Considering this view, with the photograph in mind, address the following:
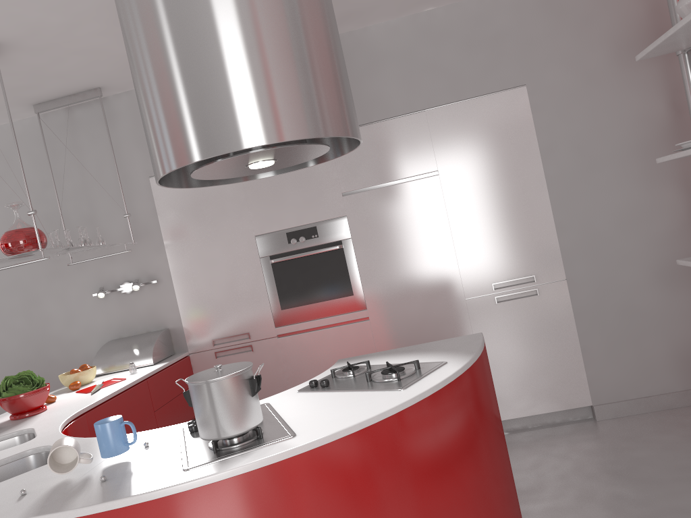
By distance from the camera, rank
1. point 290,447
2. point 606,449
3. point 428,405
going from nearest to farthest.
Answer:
1. point 290,447
2. point 428,405
3. point 606,449

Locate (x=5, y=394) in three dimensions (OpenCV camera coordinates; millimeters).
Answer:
(-1547, 616, 2725)

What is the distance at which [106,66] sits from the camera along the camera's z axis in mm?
3342

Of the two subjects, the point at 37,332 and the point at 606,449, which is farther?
the point at 37,332

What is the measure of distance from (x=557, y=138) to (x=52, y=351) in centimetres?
350

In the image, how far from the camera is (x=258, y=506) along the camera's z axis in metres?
1.47

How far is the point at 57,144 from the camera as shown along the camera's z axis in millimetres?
3917

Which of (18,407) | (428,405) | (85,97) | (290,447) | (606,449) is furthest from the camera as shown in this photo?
(85,97)

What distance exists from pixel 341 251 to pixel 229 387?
218 centimetres

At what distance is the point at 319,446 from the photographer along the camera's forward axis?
5.05 ft

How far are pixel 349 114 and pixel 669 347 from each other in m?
2.74

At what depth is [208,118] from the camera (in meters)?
1.56

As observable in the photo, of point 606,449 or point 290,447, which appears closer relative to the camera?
point 290,447

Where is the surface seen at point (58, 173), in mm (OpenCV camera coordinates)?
(-1884, -560, 3927)

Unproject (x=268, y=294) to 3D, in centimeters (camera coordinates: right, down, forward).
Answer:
(-49, 22, 379)

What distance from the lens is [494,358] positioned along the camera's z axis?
11.9 ft

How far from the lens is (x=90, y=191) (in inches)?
154

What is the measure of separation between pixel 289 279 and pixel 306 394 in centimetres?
177

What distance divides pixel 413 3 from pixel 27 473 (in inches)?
116

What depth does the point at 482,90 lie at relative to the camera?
354cm

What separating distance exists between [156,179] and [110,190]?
236 cm

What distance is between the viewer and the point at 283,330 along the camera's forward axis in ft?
12.4
